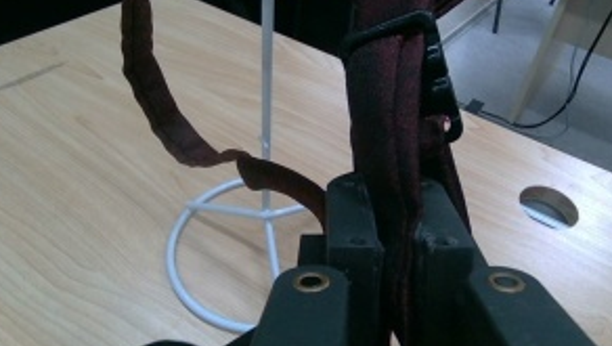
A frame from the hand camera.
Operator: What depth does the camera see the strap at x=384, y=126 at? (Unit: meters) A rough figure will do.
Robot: Roughly 0.08m.
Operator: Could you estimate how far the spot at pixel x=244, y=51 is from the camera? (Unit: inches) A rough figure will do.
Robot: 21in.
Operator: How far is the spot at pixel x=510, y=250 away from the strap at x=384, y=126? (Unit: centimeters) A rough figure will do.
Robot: It comes to 29cm.
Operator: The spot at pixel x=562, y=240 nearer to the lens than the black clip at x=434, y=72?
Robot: no
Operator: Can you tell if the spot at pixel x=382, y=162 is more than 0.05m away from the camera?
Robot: yes
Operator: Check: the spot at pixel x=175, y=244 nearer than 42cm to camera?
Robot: yes
